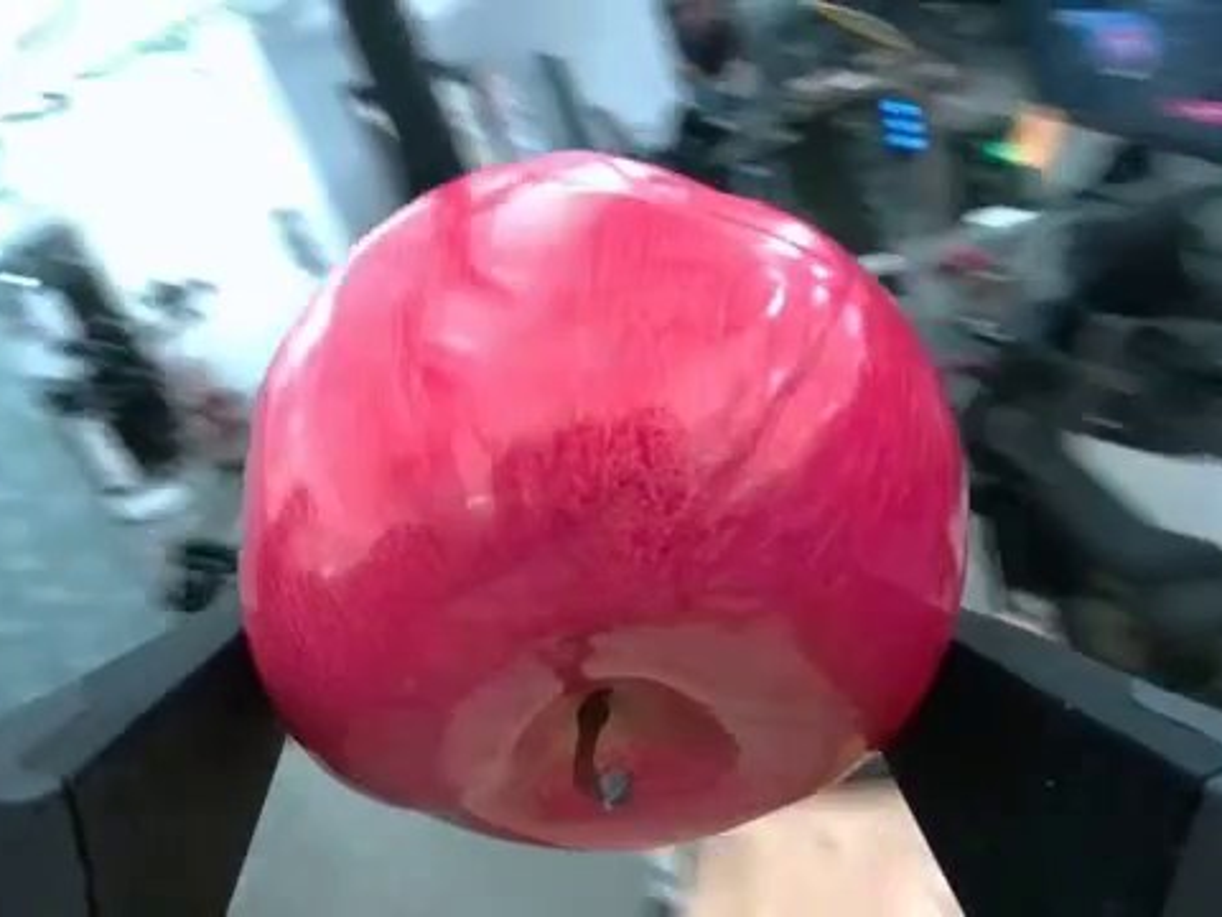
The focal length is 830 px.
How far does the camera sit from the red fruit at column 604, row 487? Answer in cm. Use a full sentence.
The camera is separated from the red fruit at column 604, row 487 by 6.9 centimetres.
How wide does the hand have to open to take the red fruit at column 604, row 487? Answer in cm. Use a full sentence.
The real-world width of the red fruit at column 604, row 487 is close to 7.0 centimetres.
